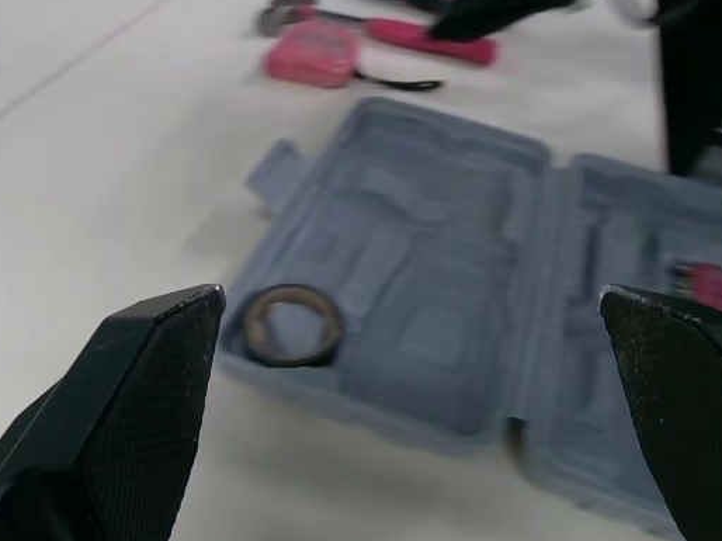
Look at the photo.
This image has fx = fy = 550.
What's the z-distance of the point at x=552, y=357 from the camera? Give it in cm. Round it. About 22 cm from the camera.
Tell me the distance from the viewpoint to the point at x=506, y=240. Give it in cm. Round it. Maybe 27 cm.
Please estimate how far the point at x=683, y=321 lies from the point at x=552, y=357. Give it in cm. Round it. About 15 cm, straight-line.
